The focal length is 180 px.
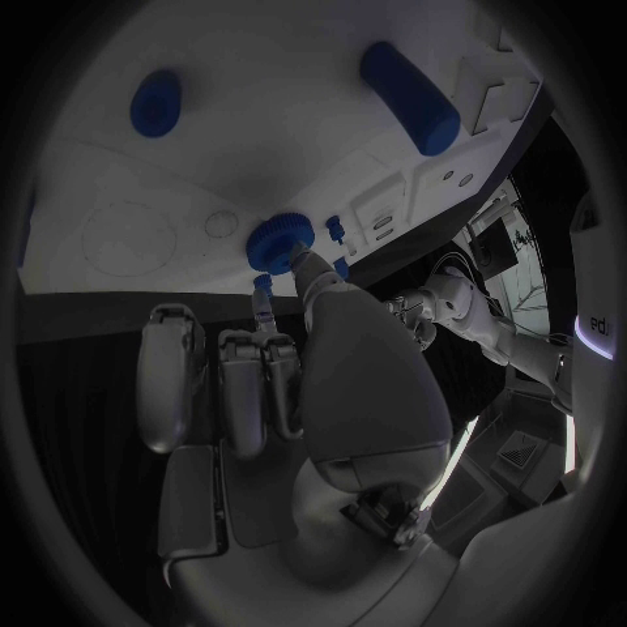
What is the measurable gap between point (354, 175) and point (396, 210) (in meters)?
0.083

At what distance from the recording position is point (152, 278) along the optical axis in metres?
0.109

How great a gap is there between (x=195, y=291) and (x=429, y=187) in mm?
263

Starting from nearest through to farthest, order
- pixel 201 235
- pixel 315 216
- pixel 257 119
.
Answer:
pixel 257 119
pixel 201 235
pixel 315 216

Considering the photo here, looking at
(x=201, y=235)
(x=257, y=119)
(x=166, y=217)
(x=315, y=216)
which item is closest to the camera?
(x=257, y=119)

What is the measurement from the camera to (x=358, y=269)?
371mm

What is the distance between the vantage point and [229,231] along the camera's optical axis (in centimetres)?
11.5

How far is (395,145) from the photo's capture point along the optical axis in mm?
91

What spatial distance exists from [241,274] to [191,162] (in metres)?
0.136

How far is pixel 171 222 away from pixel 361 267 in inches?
13.17

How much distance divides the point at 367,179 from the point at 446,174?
101mm

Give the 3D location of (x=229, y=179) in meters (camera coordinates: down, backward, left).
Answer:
(-0.046, -0.063, 0.034)

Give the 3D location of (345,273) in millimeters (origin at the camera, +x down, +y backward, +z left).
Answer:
(-47, -263, -56)

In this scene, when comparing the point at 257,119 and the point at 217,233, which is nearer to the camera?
the point at 257,119

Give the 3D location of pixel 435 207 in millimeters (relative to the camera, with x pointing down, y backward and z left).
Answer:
(-123, -201, -186)

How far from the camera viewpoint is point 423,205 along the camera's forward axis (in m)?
0.182

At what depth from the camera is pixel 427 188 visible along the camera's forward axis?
14.7cm

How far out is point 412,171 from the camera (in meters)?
0.119

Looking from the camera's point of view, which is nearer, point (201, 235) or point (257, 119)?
point (257, 119)

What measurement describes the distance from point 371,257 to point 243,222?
274mm

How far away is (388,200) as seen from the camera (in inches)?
5.70

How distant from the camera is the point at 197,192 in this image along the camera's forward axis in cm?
7.4

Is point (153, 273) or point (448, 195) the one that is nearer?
point (153, 273)
